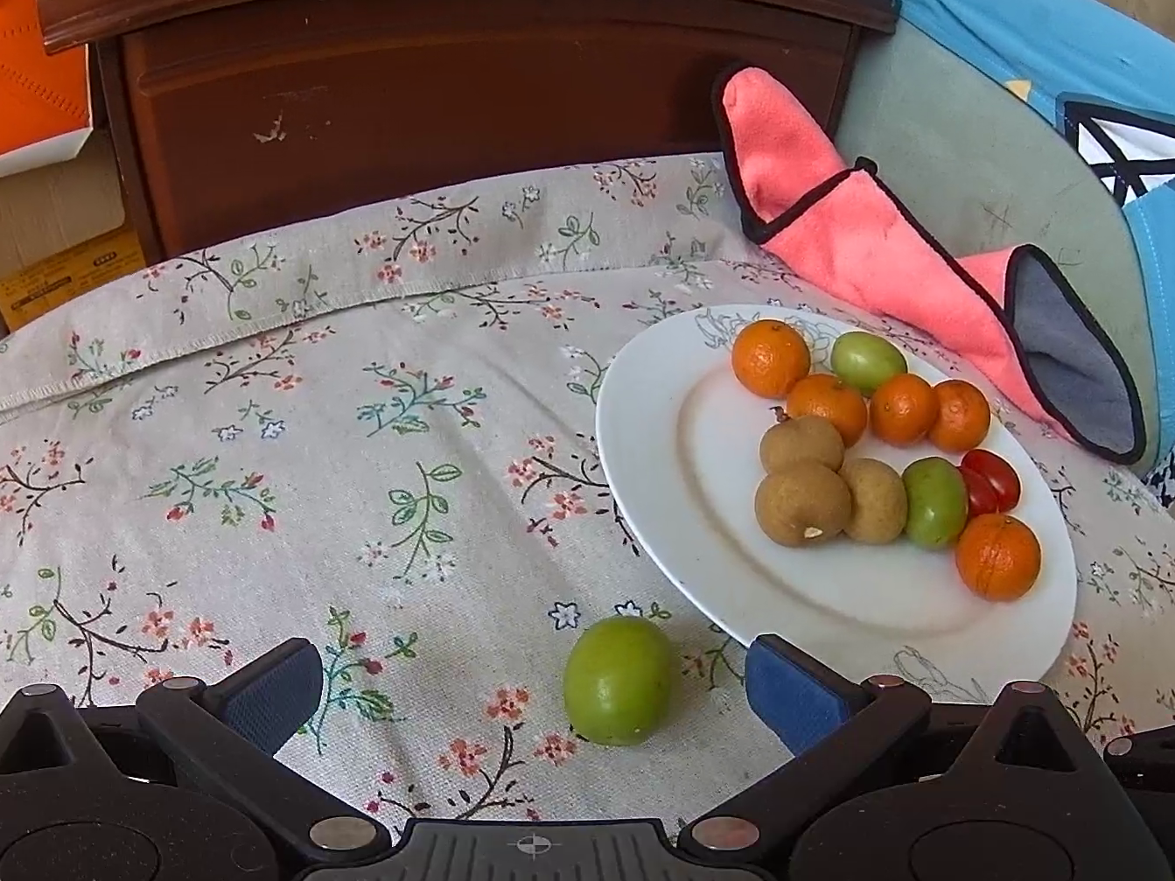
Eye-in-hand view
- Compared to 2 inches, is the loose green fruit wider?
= No
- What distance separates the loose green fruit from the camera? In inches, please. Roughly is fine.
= 6
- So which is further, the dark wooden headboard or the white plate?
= dark wooden headboard
